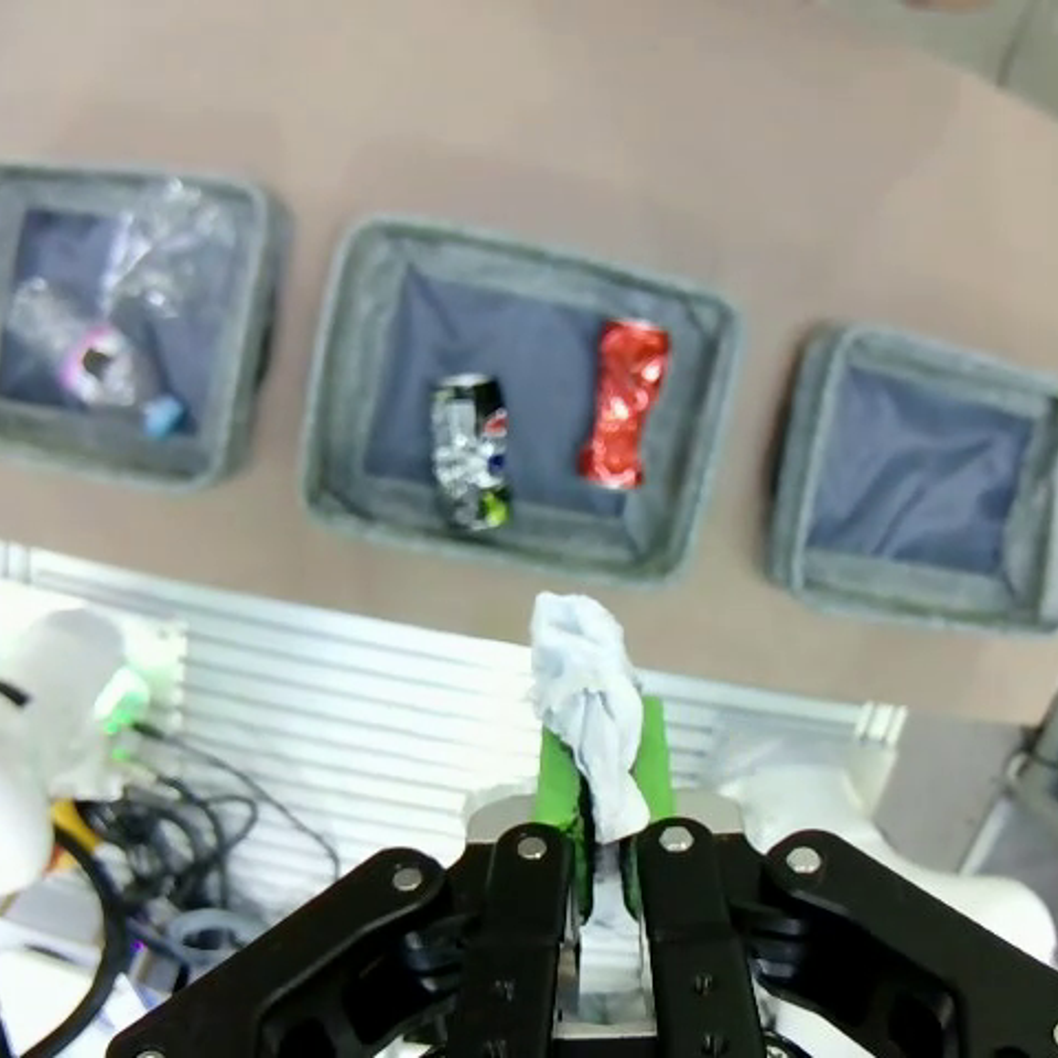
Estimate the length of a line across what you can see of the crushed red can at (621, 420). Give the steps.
Actual size ≈ 12.3 cm
Edges: (610, 488), (639, 321)
Size in pixels = √((639 - 610)² + (488 - 321)²) = 169 px
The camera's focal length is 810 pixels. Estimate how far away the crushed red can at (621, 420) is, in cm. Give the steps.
Distance = focal length · actual size / size in pixels = 810 · 12.3 / 169 = 59.0 cm
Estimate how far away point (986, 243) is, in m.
0.629
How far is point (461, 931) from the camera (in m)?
0.098
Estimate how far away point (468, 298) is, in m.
0.582
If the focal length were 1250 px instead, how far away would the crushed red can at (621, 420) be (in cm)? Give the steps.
Distance = focal length · actual size / size in pixels = 1250 · 12.3 / 169 = 91.0 cm
